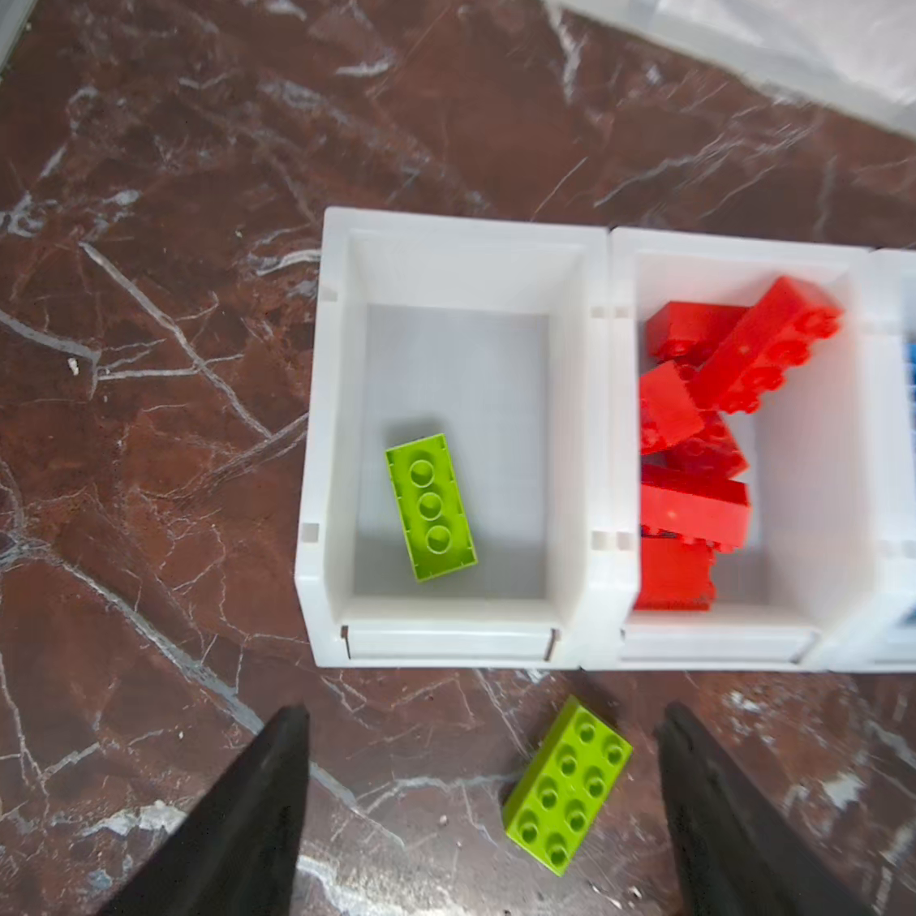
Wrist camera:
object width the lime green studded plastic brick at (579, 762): 3.7 cm
